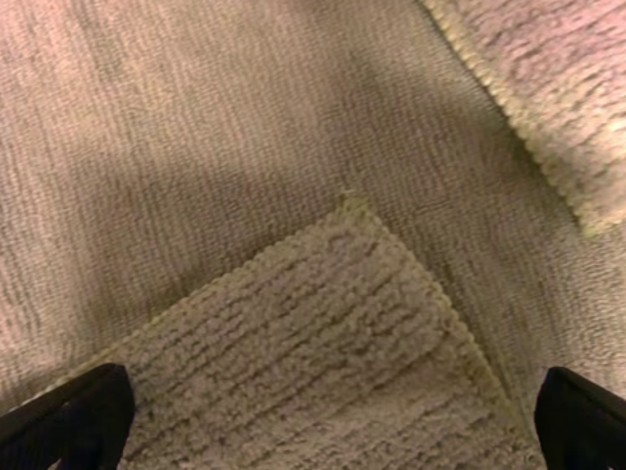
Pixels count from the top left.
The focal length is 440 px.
**Question:** What's the camera's distance to pixel (52,355)?
**Answer:** roughly 11.1 cm

**Question:** How far is pixel (96,293) from where the picture was taken?
**Answer:** roughly 11.0 cm

**Question:** What depth would a depth sensor at the camera report for pixel (487,200)?
**Answer:** roughly 10.5 cm

**Question:** dist pixel (487,200) to pixel (189,433)?
**Answer:** roughly 9.1 cm

**Question:** Roughly how far is pixel (396,64) from pixel (52,355) in the actual scene?
**Answer:** roughly 11.3 cm

